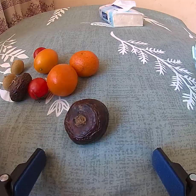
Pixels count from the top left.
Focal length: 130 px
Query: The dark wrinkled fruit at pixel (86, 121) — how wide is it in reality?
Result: 4 centimeters
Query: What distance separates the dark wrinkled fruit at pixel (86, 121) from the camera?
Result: 11 centimeters
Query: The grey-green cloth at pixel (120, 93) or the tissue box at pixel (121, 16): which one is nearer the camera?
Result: The grey-green cloth
